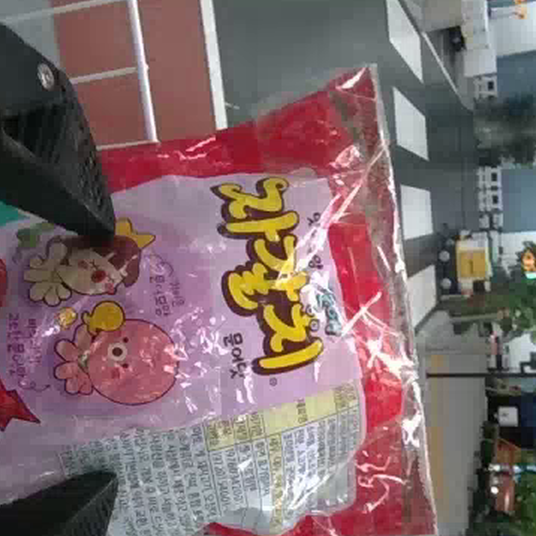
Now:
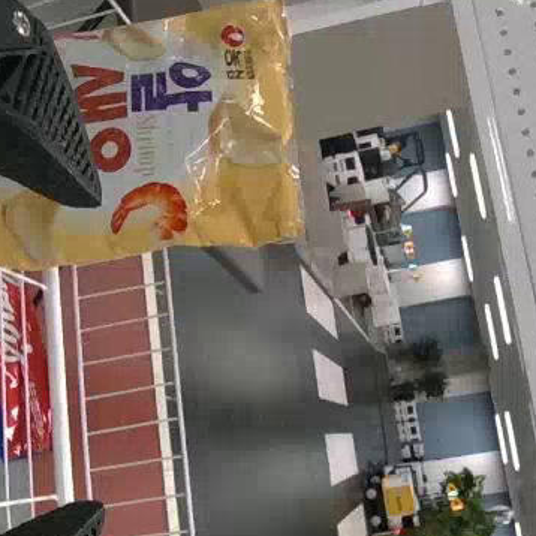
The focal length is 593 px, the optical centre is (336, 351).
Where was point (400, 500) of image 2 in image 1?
[473, 264]
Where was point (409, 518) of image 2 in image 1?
[480, 283]
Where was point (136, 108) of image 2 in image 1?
out of view
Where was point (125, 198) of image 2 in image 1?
out of view
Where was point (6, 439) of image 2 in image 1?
out of view
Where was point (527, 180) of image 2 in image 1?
out of view
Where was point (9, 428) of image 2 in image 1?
out of view
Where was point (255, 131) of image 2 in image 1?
out of view
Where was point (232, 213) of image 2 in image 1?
out of view
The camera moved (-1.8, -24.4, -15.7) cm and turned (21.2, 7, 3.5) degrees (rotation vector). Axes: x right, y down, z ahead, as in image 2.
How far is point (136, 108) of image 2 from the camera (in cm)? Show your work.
In image 1: out of view, so can't triangulate
Depth by eye: about 37.6 cm
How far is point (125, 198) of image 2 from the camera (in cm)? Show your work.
In image 1: out of view, so can't triangulate
Depth by eye: about 37.4 cm
